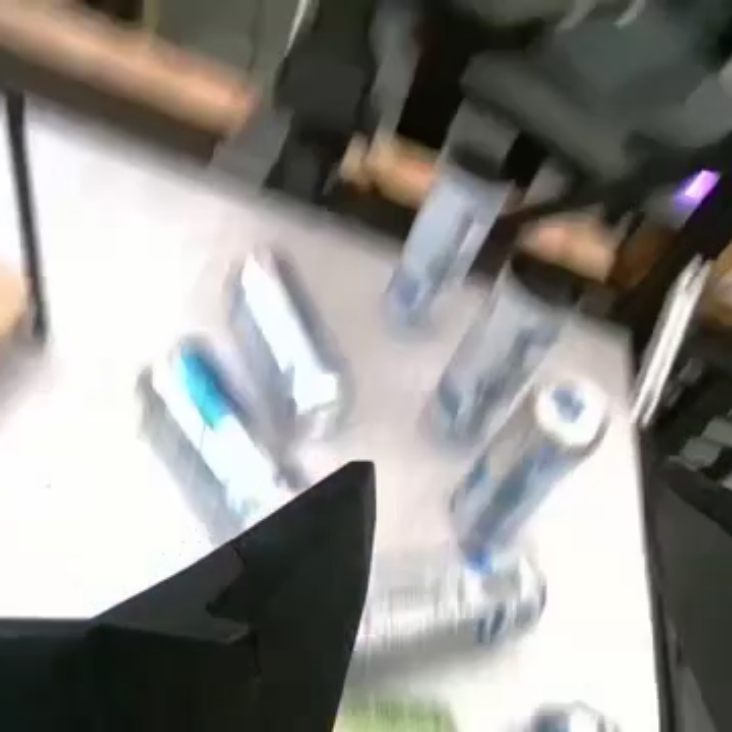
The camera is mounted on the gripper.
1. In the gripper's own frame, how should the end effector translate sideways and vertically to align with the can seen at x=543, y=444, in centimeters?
It's 4.7 centimeters right and 12.0 centimeters down.
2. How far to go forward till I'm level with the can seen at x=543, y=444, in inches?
10.3 inches in the pointing direction.
